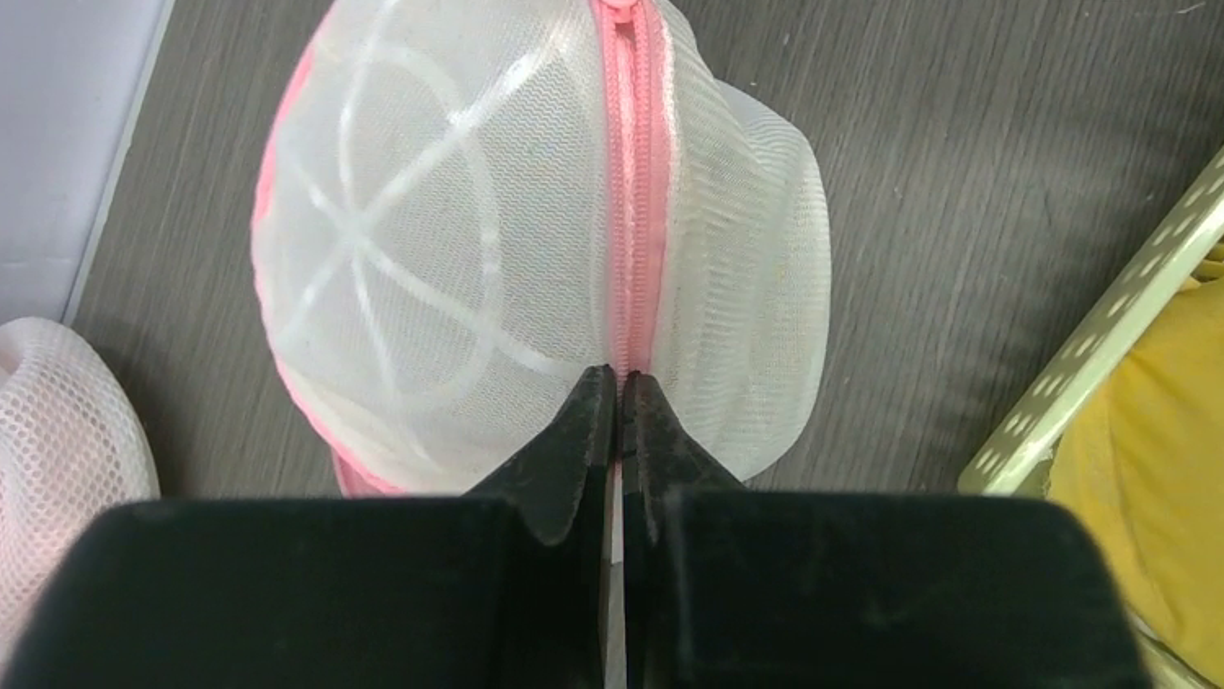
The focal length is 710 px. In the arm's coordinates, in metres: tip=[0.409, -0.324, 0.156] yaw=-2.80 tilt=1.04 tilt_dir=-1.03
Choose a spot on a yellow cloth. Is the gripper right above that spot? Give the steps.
Yellow cloth: pixel (1188, 456)
Spot straight below the gripper: (731, 392)
Error right in the image ≈ 0.138 m
Error up in the image ≈ -0.020 m
Image right, in the arm's axes = (cos(yaw), sin(yaw)) = (cos(-2.80), sin(-2.80)) = (-0.942, -0.335)
Image up, in the arm's axes = (-sin(yaw), cos(yaw)) = (0.335, -0.942)
Move = error right × image right + error up × image up = 0.138 × (-0.942, -0.335) + (-0.020) × (0.335, -0.942) = (-0.137, -0.027) m
Target = tip + move = (0.409, -0.324) + (-0.137, -0.027) = (0.272, -0.351) m
Length of the move = √((-0.137)² + (-0.027)²) = 0.140 m
Lined up (within 0.02 m)? 0.140 ≥ 0.02, so no
